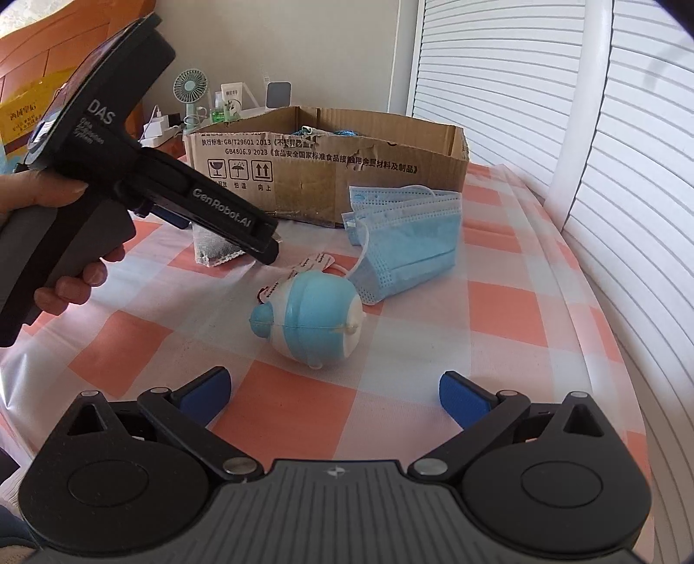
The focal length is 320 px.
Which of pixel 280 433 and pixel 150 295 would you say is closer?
pixel 280 433

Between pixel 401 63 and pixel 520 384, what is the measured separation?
1.071m

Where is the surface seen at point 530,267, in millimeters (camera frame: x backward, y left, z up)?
(-238, -166, 26)

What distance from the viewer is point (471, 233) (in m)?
0.277

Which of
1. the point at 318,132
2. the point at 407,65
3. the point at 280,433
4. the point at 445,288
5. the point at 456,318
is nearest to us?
the point at 280,433

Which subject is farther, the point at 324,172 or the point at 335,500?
the point at 324,172

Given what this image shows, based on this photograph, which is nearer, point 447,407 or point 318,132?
point 447,407

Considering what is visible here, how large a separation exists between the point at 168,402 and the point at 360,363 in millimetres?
104

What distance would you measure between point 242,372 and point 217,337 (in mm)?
29

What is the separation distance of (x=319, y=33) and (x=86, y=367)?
107.3 cm

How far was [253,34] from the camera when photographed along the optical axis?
0.734 meters

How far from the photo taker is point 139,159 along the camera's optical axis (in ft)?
0.402

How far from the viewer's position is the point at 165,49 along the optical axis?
0.345 feet

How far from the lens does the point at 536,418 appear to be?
7.2cm

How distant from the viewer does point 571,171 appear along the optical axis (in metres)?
0.316

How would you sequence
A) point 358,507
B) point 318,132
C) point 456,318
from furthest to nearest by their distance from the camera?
point 318,132
point 456,318
point 358,507

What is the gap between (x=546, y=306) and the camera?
20.0cm

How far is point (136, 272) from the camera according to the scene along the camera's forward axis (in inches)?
8.62

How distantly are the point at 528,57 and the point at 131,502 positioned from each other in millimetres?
668

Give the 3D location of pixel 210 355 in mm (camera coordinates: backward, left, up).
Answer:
(-162, 67, -31)

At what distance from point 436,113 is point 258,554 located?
95.0cm

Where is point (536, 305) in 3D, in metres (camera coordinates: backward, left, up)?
(-0.200, -0.146, -0.006)

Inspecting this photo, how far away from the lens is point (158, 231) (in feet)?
0.882
